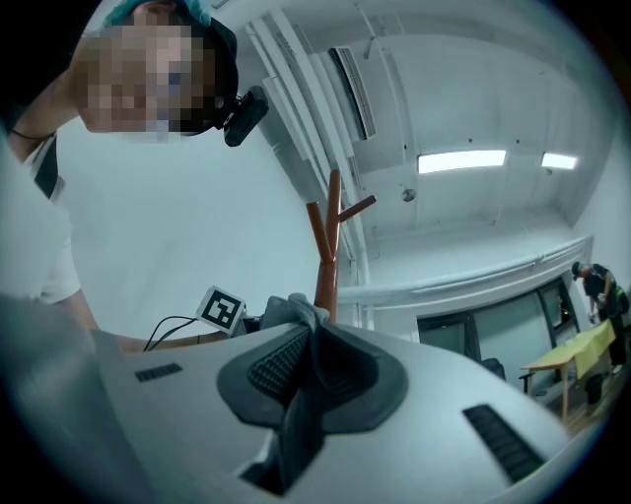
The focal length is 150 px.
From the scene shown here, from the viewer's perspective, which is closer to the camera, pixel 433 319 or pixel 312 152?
pixel 312 152

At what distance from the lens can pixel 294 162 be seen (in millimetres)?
1455

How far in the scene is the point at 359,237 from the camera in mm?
1892

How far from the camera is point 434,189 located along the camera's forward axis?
5.454 feet

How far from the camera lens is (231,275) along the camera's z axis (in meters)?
0.646

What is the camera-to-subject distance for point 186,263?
0.459 metres

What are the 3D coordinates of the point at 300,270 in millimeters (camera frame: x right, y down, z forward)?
(-125, 161, 1283)

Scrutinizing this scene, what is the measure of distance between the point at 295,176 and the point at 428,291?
6.382 feet

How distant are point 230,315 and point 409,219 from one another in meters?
2.606

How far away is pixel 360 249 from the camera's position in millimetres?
2020

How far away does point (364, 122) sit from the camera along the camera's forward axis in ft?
3.180

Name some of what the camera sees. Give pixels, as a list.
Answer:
- rack [327,246]
- cloth [305,395]

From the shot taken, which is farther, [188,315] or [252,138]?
[252,138]

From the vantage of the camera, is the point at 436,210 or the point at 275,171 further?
the point at 436,210

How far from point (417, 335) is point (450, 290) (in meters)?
0.666

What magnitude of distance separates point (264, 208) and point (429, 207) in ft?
7.577

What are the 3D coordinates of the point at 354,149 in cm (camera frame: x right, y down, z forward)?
(47.6, -123.0, 153.7)

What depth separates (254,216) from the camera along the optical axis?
0.858m
